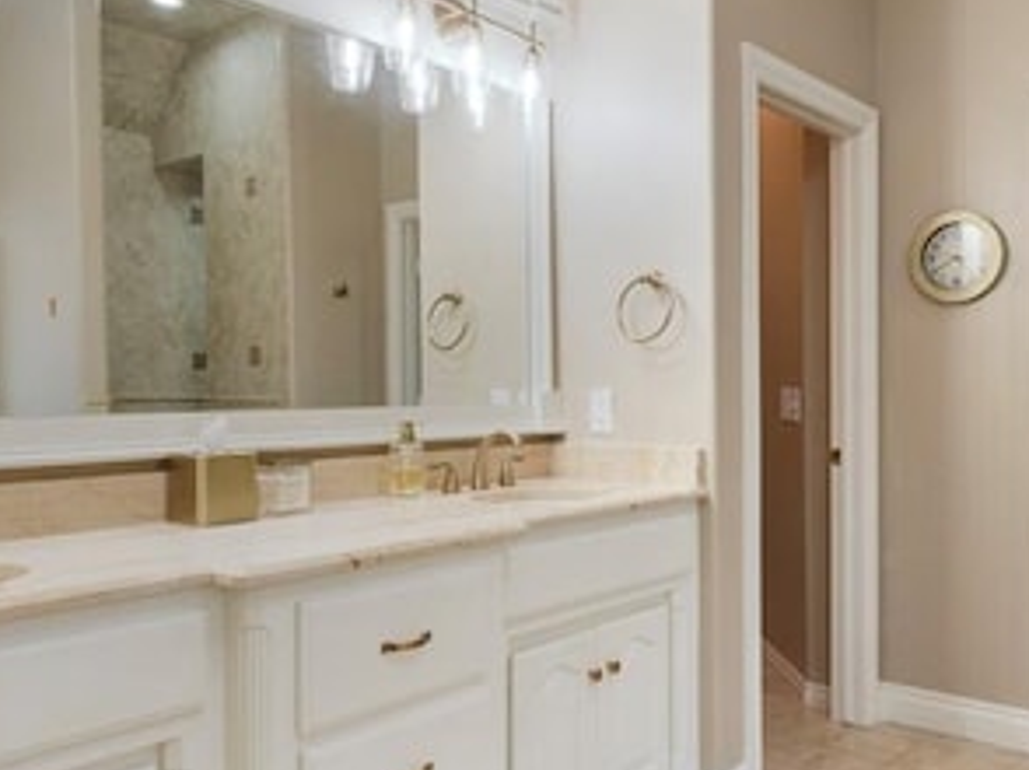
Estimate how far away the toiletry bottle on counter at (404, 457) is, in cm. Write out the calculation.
Edge pixels: (406, 418), (406, 496)
True size ≈ 19.5 cm
Size in pixels = 496 − 418 = 78 px
Focal length ≈ 970 px
Depth = focal length × true size ÷ size in pixels = 970 × 19.5 ÷ 78 = 242.5 cm
